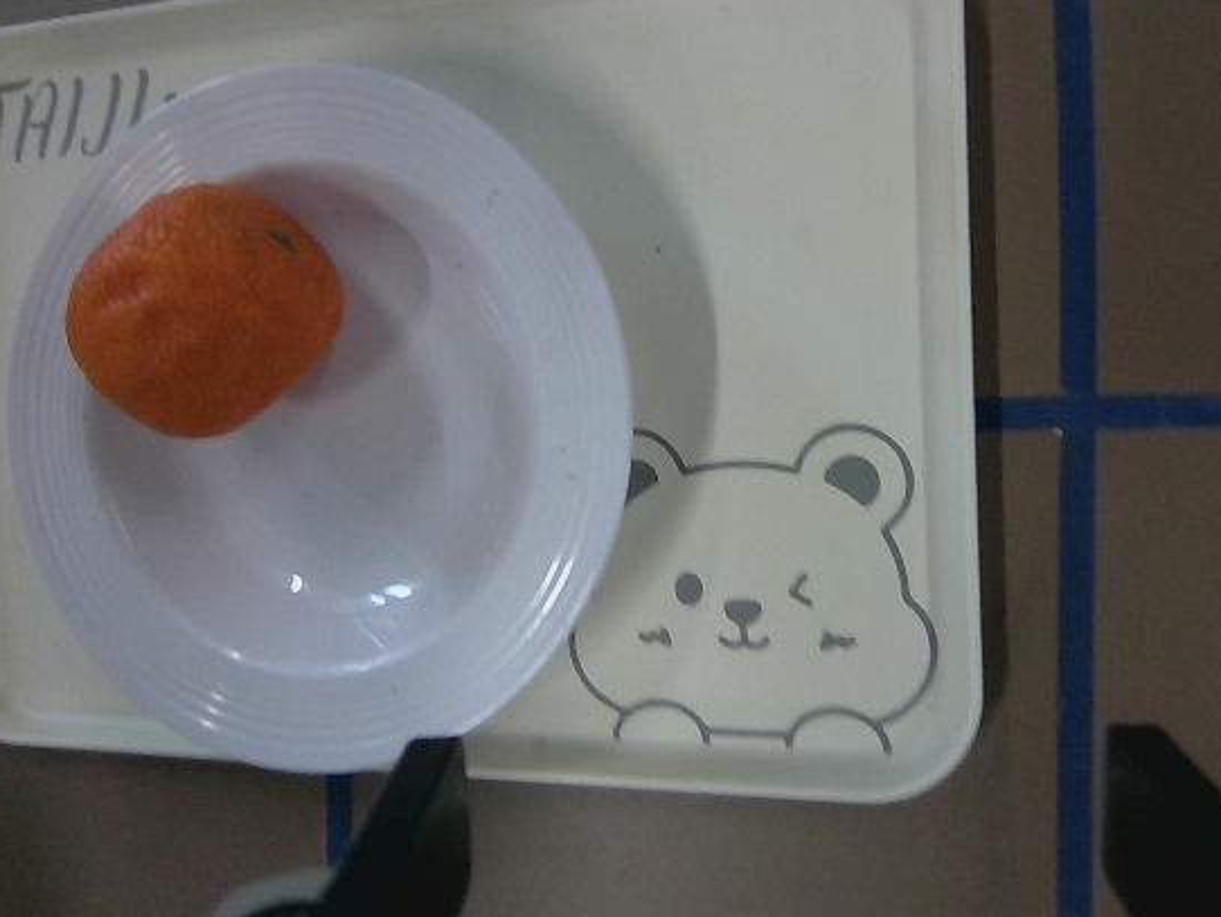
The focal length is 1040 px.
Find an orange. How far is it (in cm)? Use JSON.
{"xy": [208, 303], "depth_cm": 30.3}
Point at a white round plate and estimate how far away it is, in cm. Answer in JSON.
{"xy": [327, 584], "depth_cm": 36.1}
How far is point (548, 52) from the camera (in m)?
0.34
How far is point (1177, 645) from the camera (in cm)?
29.5
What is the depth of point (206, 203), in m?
0.31
